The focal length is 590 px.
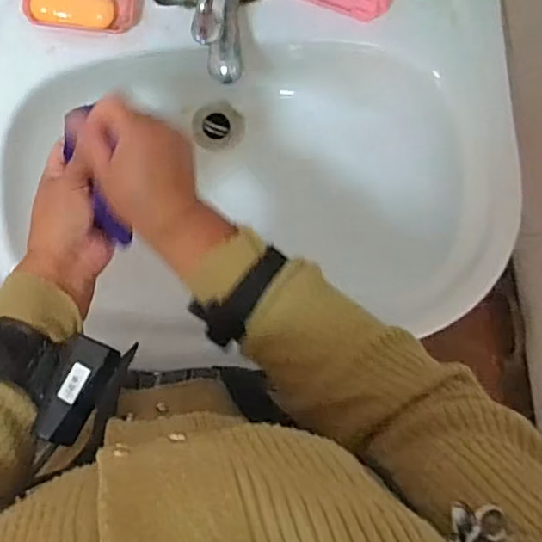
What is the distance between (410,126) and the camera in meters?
0.657

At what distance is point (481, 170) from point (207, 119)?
31.9 cm

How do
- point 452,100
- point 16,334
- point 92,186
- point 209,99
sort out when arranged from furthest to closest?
point 209,99
point 452,100
point 92,186
point 16,334

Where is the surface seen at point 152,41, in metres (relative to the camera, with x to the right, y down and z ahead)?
(-0.124, -0.242, 0.581)

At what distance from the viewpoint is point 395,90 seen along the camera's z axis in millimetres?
654

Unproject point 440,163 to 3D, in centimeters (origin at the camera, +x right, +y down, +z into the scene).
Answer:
(17.0, -11.7, 64.8)

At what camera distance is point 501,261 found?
64.2cm

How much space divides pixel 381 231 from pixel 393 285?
0.194 ft

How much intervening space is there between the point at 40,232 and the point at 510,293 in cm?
65.0

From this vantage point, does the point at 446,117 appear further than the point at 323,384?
Yes

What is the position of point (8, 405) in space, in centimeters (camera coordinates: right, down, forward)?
(-17.2, 8.6, 38.0)

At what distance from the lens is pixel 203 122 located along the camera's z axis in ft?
2.426

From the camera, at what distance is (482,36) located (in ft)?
2.022

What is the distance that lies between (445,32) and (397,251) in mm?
237

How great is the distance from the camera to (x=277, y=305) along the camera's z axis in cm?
41.5

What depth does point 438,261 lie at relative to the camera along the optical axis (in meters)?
0.664

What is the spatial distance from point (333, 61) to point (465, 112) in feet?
0.501

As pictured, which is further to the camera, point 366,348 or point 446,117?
point 446,117

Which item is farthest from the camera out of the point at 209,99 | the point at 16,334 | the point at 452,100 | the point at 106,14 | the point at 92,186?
the point at 209,99

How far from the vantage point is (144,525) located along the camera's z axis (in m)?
0.245

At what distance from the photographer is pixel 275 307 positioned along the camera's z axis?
0.416 m

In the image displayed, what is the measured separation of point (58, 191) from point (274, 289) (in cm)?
17.7

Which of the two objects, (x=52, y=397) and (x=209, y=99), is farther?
(x=209, y=99)
